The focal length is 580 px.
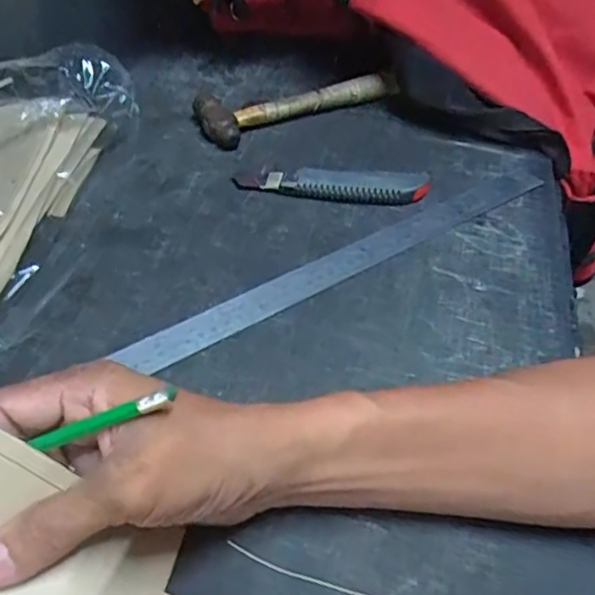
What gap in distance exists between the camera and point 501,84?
2.365ft

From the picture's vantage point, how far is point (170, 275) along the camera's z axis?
432 mm

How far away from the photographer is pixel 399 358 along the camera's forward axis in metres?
0.386

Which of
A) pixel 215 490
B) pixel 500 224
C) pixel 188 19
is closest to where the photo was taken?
pixel 215 490

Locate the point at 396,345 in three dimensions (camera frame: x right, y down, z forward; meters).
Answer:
(0.067, 0.033, 0.395)

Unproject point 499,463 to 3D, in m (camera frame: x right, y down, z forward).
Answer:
(0.096, 0.079, 0.282)

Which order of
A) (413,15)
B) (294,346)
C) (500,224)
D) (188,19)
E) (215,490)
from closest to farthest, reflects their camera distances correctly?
(215,490)
(294,346)
(500,224)
(413,15)
(188,19)

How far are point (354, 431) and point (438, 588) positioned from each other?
9.0 centimetres

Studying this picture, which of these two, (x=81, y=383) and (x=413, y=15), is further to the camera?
(x=413, y=15)

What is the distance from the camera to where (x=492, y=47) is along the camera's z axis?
2.225ft

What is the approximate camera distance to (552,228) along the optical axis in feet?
1.671

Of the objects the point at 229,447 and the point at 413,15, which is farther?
the point at 413,15

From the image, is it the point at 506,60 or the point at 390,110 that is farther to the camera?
the point at 506,60

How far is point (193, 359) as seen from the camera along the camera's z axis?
37.4cm

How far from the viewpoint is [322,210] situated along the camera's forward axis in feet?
1.618

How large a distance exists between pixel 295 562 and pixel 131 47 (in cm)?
83.6

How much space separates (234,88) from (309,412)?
473mm

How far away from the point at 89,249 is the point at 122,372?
0.209 meters

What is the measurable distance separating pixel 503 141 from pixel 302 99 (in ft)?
0.672

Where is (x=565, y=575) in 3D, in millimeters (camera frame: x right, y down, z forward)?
(138, 143, 305)

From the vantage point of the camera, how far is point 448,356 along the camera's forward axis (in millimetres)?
390

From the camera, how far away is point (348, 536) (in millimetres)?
301

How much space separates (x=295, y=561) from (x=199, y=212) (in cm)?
29.4
